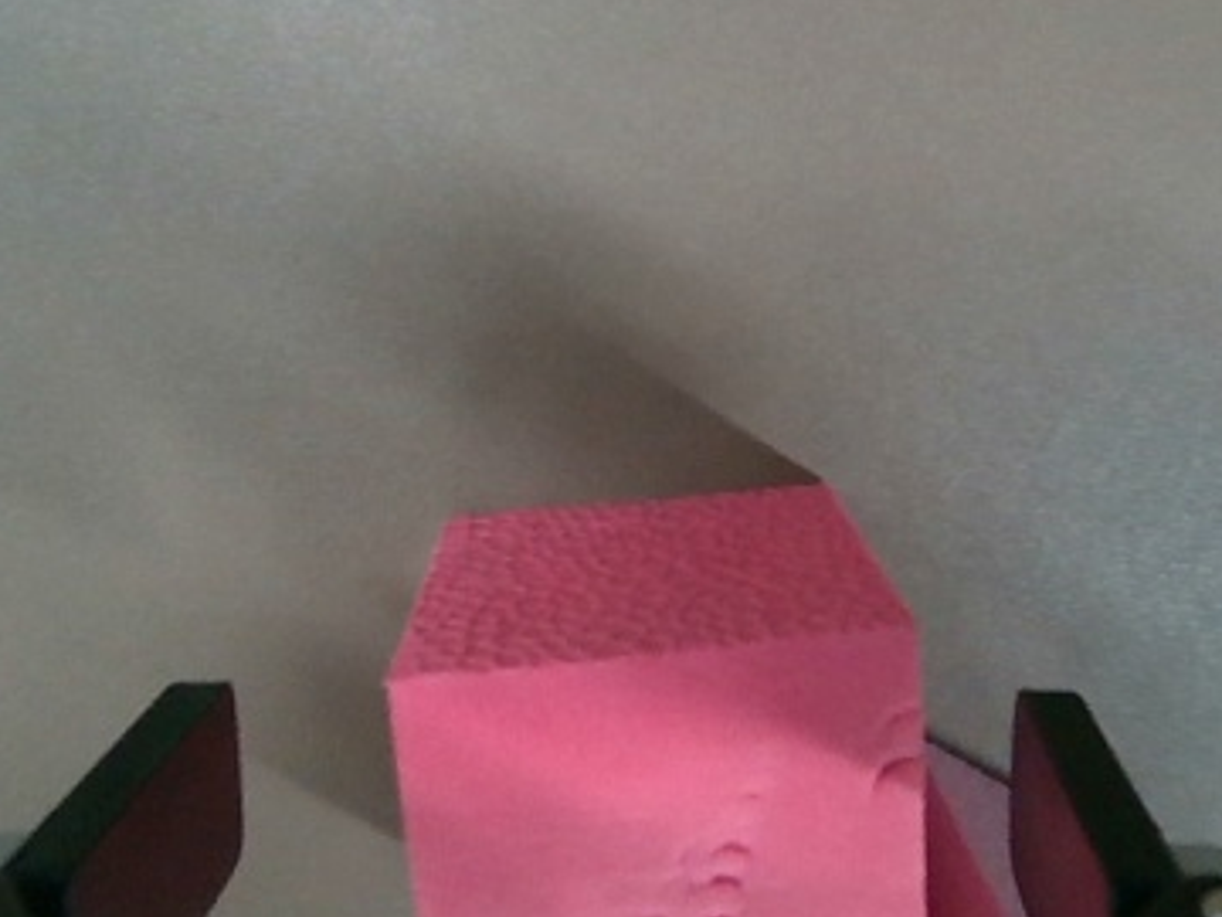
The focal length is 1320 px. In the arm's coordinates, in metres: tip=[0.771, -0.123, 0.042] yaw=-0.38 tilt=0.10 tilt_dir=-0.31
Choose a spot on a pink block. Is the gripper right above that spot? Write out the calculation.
Pink block: pixel (663, 694)
Going straight down, the gripper lands at: (624, 763)
Gap right in the image: about 0.005 m
Gap up in the image: about 0.015 m
Image right, in the arm's axes = (cos(yaw), sin(yaw)) = (cos(-0.38), sin(-0.38)) = (0.929, -0.371)
Image up, in the arm's axes = (-sin(yaw), cos(yaw)) = (0.371, 0.929)
Move = gap right * image right + gap up * image up = 0.005 * (0.929, -0.371) + 0.015 * (0.371, 0.929) = (0.010, 0.012) m
Target = tip + move = (0.771, -0.123) + (0.010, 0.012) = (0.781, -0.111) m
Distance to move = sqrt(0.010^2 + 0.012^2) = 0.016 m
Lined up (within 0.02 m)? 0.016 < 0.02, so yes
